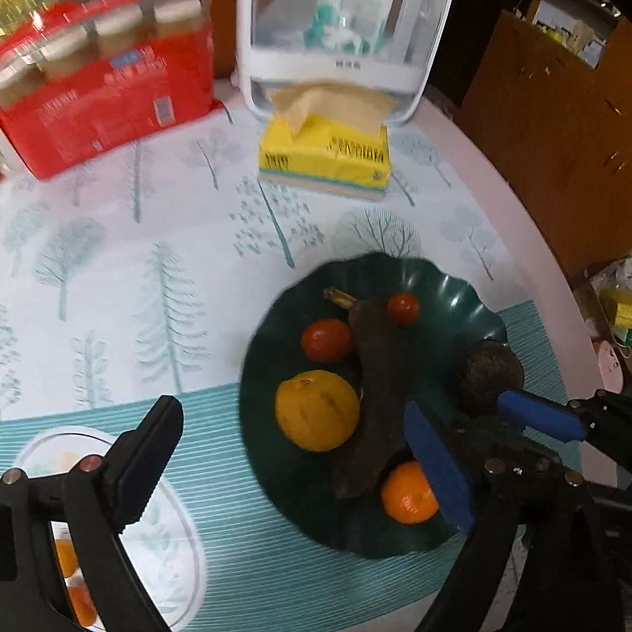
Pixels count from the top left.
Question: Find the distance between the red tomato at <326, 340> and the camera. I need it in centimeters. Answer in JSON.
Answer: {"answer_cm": 21.5}

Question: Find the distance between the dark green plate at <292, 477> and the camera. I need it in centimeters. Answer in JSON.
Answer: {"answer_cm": 18.7}

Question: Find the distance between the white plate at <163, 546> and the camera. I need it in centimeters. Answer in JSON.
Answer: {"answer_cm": 17.2}

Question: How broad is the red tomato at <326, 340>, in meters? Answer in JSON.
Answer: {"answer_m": 0.037}

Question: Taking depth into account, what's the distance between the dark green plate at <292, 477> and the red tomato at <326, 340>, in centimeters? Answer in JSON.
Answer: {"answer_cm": 9.7}

